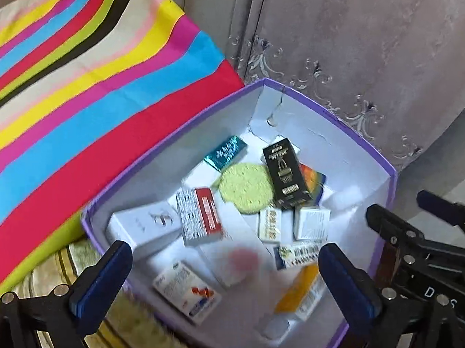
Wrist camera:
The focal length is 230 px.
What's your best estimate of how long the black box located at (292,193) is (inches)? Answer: Approximately 3 inches.
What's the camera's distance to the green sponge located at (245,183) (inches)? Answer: Somewhere near 12 inches.
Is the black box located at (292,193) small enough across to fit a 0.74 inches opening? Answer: Nope.
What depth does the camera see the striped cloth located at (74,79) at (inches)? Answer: Looks like 11 inches.
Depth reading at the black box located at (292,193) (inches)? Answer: Estimated at 11 inches.
